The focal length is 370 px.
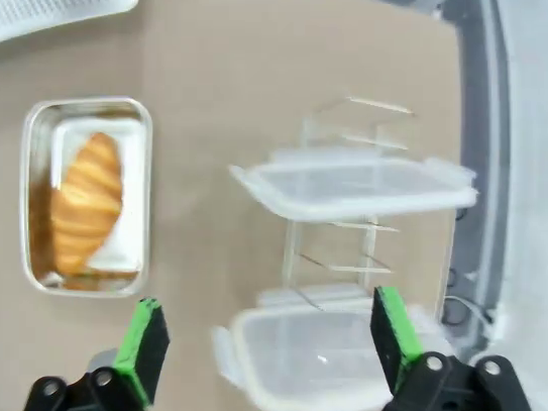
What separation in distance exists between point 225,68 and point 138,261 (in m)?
0.223

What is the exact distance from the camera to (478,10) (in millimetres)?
1407

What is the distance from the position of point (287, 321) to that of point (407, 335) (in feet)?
0.904

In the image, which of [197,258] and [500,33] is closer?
[197,258]

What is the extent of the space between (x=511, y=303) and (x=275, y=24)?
5.066 feet

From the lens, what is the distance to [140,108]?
318 mm

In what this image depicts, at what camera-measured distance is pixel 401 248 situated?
16.52 inches

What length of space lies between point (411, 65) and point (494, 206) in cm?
134.4

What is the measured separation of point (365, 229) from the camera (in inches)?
16.16

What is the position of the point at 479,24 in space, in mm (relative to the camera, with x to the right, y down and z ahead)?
(970, -870, 1409)

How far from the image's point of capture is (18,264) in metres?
0.347

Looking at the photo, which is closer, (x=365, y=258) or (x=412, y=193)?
(x=412, y=193)

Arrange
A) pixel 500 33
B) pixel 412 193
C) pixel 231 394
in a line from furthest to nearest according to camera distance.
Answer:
pixel 500 33 → pixel 231 394 → pixel 412 193

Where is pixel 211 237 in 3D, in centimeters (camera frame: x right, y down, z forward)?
(-6.6, 3.4, 38.3)

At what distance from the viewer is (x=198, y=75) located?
0.369 m

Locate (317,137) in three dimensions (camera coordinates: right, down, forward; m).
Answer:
(0.047, -0.074, 0.394)

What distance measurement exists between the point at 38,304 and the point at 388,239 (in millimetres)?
417

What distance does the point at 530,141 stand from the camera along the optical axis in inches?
50.19

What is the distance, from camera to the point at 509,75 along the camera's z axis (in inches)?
54.23

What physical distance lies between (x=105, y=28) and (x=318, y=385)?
41.6 centimetres

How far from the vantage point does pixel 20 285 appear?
34.9 centimetres

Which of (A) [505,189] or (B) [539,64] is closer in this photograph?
(B) [539,64]

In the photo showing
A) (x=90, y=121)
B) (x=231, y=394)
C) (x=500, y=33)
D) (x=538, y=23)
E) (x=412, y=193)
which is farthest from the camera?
(x=500, y=33)
